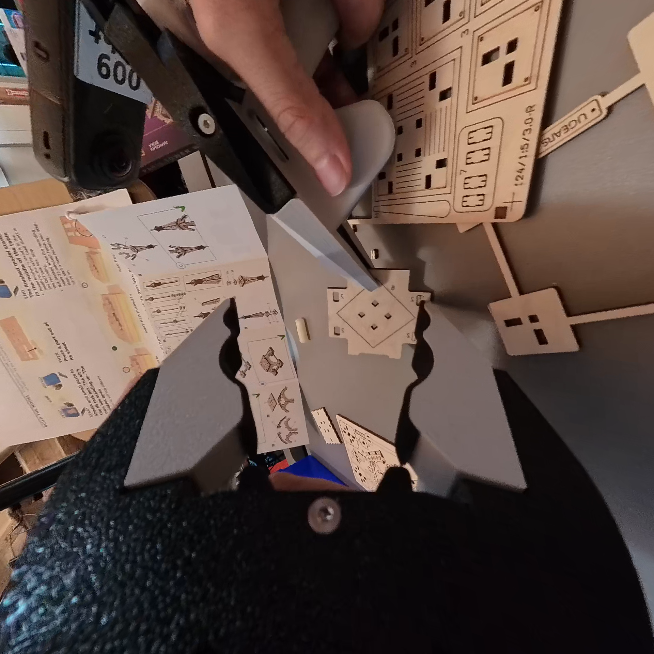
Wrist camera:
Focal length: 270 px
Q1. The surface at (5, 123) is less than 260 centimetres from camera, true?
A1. no

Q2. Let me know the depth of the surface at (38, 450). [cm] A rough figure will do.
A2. 377 centimetres

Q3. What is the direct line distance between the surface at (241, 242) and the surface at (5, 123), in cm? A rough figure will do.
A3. 659 centimetres

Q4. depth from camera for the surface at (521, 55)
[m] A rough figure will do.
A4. 0.09 metres

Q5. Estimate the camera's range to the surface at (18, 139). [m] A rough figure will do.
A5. 4.22 metres

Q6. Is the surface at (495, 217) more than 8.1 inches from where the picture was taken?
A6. no

